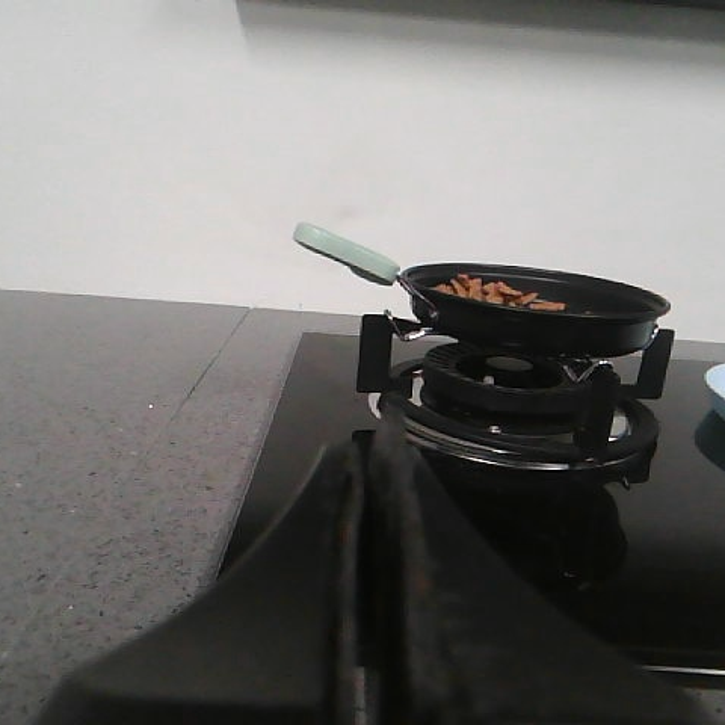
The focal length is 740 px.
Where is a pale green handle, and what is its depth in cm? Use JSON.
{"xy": [348, 251], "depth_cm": 40.2}
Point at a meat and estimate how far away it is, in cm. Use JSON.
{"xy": [500, 292], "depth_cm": 50.2}
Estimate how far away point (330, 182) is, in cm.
71.1
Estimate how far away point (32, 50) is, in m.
0.673
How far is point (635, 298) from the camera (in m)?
0.486
